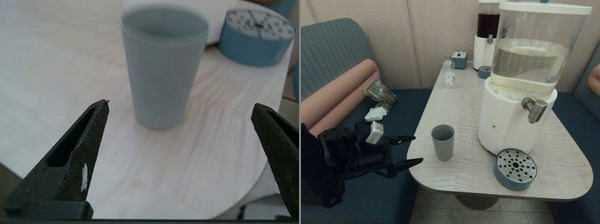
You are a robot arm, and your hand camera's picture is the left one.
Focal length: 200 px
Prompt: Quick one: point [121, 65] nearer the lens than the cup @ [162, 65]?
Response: No.

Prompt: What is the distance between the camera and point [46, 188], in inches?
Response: About 2.7 inches.

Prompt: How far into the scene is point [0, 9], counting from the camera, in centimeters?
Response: About 54.4 centimeters.

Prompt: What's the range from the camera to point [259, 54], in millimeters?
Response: About 332 millimeters.

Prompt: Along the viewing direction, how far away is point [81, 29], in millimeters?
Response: About 465 millimeters.

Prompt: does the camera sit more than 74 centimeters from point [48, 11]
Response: No.

